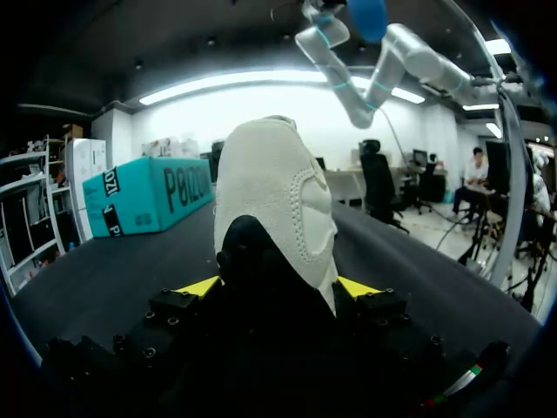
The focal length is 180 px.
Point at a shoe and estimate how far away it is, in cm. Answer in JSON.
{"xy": [271, 180], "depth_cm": 6.5}
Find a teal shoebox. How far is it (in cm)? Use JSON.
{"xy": [140, 196], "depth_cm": 29.9}
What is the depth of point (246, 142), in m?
0.07
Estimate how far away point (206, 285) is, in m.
0.08
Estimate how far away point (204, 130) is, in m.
2.84
